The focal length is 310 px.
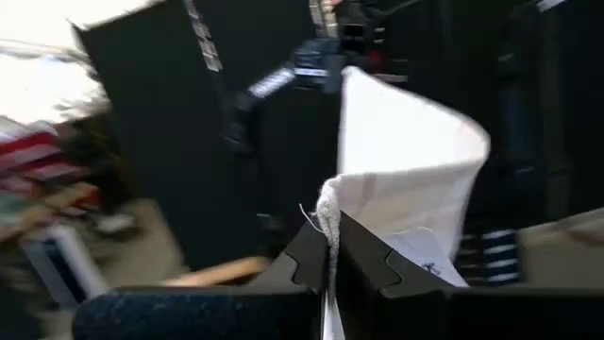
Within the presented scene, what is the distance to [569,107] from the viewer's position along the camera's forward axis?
3.906ft

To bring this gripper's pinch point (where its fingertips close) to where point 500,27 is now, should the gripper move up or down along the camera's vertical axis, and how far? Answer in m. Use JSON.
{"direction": "up", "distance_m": 0.435}

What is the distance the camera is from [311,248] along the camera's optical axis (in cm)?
7.4

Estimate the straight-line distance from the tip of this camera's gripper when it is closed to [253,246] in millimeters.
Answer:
1570

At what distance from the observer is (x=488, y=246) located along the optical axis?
0.75 m

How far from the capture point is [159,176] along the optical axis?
4.911 ft

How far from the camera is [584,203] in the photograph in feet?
4.43

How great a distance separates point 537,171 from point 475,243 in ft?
0.95

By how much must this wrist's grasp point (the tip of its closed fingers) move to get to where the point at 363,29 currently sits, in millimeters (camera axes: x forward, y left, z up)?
(365, -83, 242)

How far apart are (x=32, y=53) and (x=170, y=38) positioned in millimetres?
2917

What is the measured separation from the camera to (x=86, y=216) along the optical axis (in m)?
3.74

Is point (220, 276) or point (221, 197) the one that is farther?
point (221, 197)

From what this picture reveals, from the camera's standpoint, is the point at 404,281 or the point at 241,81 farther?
the point at 241,81

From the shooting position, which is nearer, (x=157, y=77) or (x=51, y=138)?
(x=157, y=77)

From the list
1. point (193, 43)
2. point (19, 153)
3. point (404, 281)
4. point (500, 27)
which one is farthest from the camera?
point (19, 153)

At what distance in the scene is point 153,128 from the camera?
1432mm

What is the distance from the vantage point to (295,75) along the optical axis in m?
0.51

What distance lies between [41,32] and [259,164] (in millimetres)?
3640

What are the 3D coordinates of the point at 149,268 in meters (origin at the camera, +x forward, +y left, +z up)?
(3.153, 1.605, -0.995)

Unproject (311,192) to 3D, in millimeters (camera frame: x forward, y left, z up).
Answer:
(1466, -37, -93)

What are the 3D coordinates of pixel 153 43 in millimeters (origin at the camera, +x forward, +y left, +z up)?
(1333, 663, 566)

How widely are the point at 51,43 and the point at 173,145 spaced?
2.90 metres

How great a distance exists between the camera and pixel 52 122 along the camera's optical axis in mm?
3525

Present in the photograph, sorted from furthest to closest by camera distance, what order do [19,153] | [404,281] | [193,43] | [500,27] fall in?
[19,153] → [193,43] → [500,27] → [404,281]

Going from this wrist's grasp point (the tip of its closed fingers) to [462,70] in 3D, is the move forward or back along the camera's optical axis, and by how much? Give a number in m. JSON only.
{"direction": "forward", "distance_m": 0.791}

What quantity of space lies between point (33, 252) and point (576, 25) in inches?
104.24

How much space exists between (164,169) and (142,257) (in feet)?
8.21
